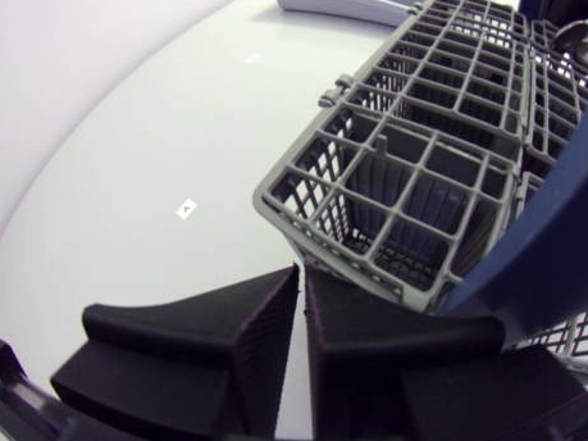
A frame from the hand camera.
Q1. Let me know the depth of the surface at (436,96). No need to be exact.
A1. 5 inches

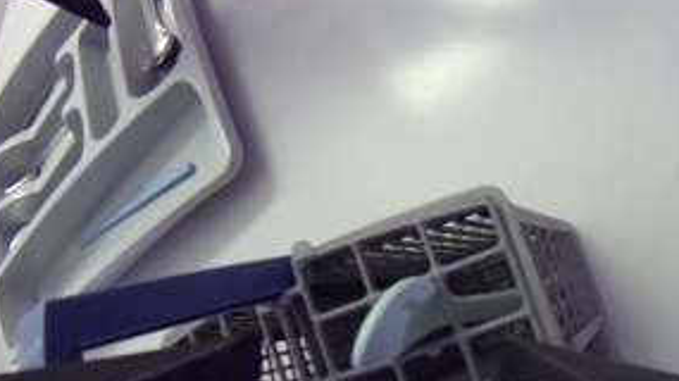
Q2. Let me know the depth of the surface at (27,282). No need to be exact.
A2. 19 inches

